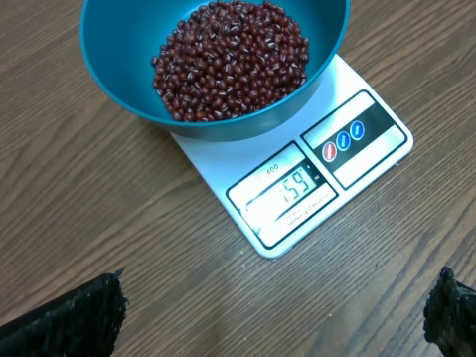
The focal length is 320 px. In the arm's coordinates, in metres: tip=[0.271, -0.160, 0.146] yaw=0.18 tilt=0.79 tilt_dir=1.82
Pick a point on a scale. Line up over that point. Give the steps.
Scale: pixel (283, 176)
Where the gripper would land: (293, 291)
Error right in the image ≈ -0.006 m
Error up in the image ≈ 0.082 m
Image right, in the arm's axes = (cos(yaw), sin(yaw)) = (cos(0.18), sin(0.18)) = (0.984, 0.179)
Image up, in the arm's axes = (-sin(yaw), cos(yaw)) = (-0.179, 0.984)
Move = error right × image right + error up × image up = -0.006 × (0.984, 0.179) + 0.082 × (-0.179, 0.984) = (-0.021, 0.080) m
New position = tip + move = (0.271, -0.160) + (-0.021, 0.080) = (0.250, -0.080) m
Length of the move = √((-0.021)² + 0.080²) = 0.083 m
Already lined up (within 0.02 m)? 0.083 ≥ 0.02, so no
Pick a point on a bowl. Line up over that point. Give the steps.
Bowl: pixel (126, 28)
Where the gripper would land: (293, 291)
Error right in the image ≈ -0.118 m
Error up in the image ≈ 0.178 m
Image right, in the arm's axes = (cos(yaw), sin(yaw)) = (cos(0.18), sin(0.18)) = (0.984, 0.179)
Image up, in the arm's axes = (-sin(yaw), cos(yaw)) = (-0.179, 0.984)
Move = error right × image right + error up × image up = -0.118 × (0.984, 0.179) + 0.178 × (-0.179, 0.984) = (-0.148, 0.154) m
New position = tip + move = (0.271, -0.160) + (-0.148, 0.154) = (0.123, -0.006) m
Length of the move = √((-0.148)² + 0.154²) = 0.214 m
Already lined up (within 0.02 m)? 0.214 ≥ 0.02, so no
